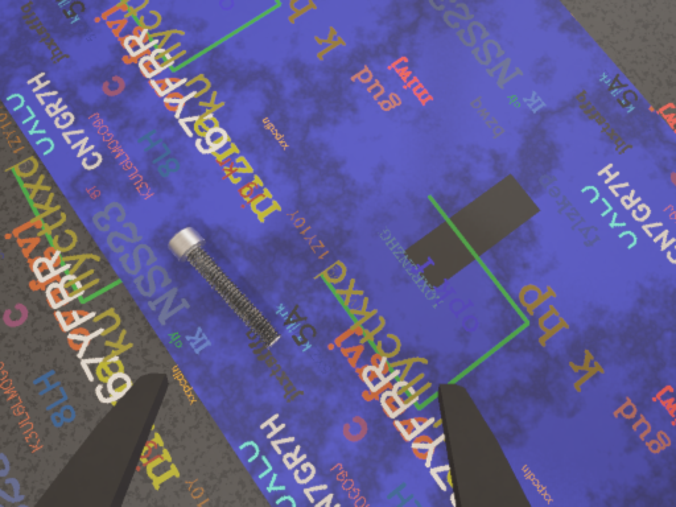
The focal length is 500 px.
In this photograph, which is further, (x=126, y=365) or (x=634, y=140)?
(x=634, y=140)

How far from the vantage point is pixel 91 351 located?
0.24 meters

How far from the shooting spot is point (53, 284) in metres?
0.24

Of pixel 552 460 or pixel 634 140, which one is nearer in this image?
pixel 552 460

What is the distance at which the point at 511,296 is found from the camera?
0.25 m

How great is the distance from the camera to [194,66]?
26.6cm

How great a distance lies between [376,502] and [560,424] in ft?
0.31

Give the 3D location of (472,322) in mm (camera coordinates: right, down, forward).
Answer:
(67, 34, 247)

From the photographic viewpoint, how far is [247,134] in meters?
0.26

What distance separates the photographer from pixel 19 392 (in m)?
0.24

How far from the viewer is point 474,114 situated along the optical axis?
0.27m

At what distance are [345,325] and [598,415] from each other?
130 millimetres

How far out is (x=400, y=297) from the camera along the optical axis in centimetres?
24.8

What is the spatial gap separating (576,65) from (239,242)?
0.678 feet

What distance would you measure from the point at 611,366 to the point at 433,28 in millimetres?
200

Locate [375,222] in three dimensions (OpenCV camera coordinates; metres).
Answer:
(0.019, -0.016, 0.254)

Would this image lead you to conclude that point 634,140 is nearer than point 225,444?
No
